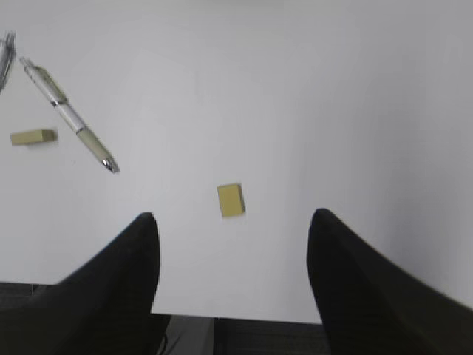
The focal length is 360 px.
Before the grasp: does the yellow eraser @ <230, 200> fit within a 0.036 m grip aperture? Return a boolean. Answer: True
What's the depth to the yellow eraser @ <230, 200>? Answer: Around 36.0 cm.
